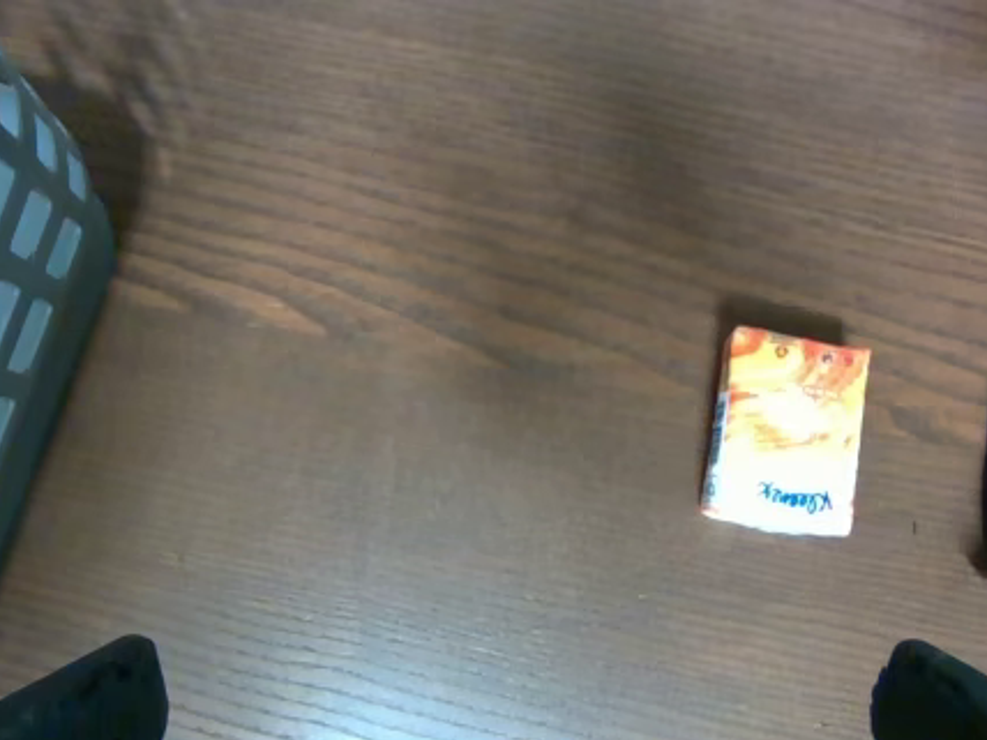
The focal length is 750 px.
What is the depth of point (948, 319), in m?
0.32
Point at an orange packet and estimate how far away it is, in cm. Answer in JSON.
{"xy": [794, 381], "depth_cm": 28.7}
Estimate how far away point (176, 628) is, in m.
0.31
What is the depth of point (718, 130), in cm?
33.7
